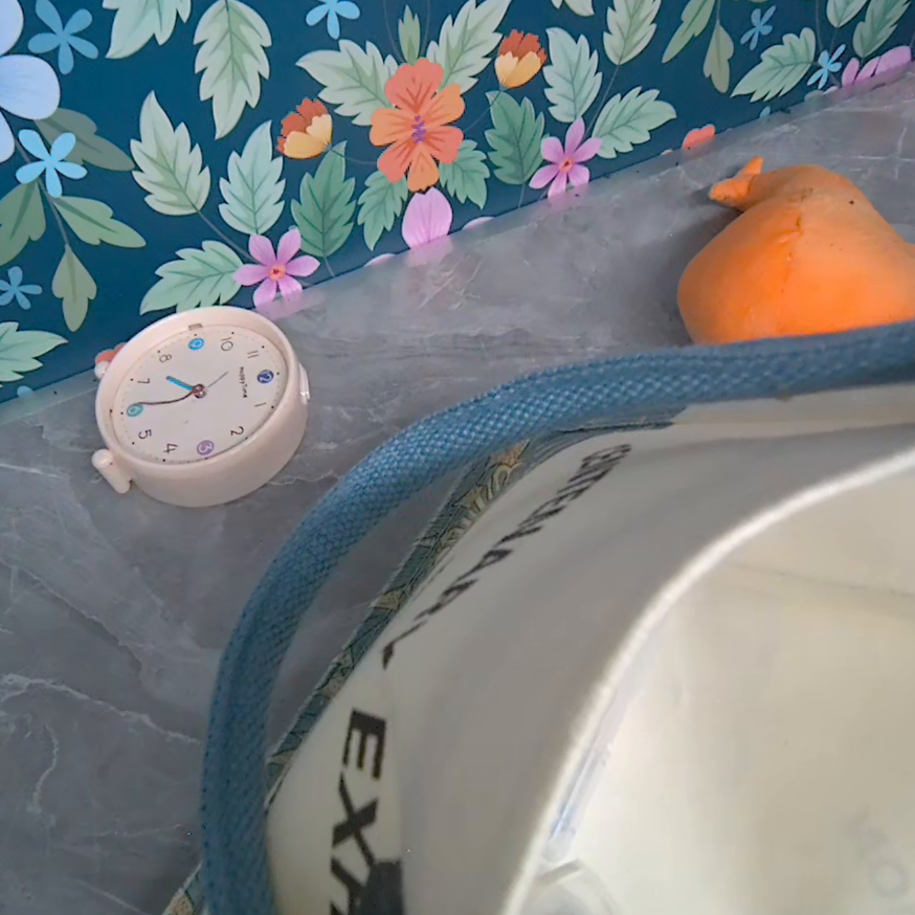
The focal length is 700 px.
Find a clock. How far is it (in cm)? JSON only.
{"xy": [203, 396], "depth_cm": 43.4}
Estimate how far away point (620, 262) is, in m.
0.52
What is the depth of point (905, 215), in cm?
52.2
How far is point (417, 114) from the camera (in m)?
0.48
